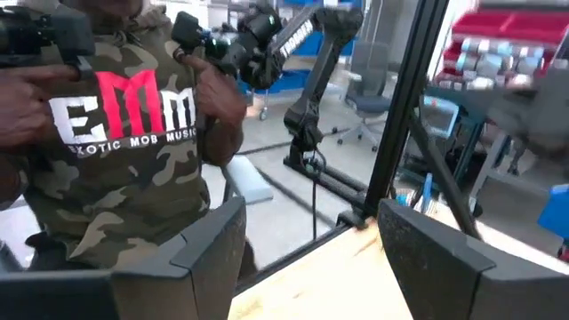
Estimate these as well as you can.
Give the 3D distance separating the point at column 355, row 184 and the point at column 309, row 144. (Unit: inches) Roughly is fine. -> Approximately 6 in
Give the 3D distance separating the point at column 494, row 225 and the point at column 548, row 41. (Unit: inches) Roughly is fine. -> Approximately 85 in
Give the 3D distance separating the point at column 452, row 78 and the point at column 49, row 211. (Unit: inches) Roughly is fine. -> Approximately 95 in
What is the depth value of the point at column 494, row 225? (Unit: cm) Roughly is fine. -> Approximately 196 cm
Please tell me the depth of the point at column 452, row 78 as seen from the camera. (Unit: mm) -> Approximately 2120 mm
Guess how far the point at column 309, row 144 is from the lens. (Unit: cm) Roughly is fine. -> Approximately 71 cm
